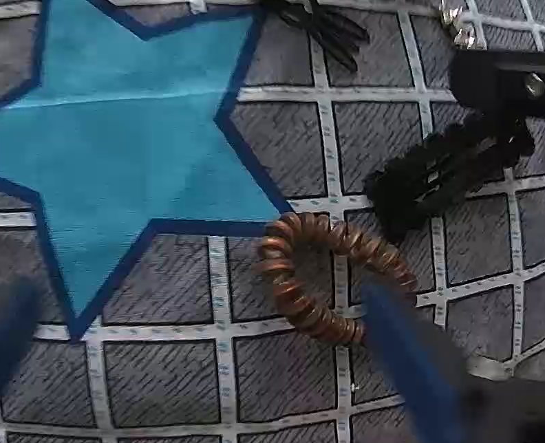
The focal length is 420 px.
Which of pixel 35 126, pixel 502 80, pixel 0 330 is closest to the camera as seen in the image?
pixel 0 330

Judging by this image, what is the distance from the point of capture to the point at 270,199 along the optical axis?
0.474 ft

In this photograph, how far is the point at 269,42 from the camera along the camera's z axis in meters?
0.14

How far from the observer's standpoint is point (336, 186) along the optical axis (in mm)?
150

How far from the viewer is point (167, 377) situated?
0.14 metres

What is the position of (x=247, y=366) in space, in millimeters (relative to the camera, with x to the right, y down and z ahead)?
(-7, 51, 143)

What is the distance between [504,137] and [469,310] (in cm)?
7.2

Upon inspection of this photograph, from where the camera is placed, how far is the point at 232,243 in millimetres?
141

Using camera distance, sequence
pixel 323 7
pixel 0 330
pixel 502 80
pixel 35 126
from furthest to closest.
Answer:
pixel 323 7
pixel 35 126
pixel 502 80
pixel 0 330

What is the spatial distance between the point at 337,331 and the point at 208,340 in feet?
0.14

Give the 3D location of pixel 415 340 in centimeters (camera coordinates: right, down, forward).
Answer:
(3.4, 2.9, 9.4)

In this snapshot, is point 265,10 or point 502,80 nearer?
point 502,80

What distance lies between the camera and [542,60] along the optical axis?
90mm

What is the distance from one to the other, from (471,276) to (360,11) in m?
0.12

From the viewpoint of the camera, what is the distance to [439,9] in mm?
163

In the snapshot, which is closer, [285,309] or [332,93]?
[285,309]

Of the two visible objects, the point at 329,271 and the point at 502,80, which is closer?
the point at 502,80

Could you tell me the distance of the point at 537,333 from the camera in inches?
6.86

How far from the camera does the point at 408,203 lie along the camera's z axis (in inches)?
5.98

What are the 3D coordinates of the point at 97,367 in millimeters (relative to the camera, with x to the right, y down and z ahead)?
(-57, 52, 131)

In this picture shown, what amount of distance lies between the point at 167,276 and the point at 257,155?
51mm

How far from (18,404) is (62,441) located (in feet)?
0.07

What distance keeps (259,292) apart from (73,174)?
0.244ft
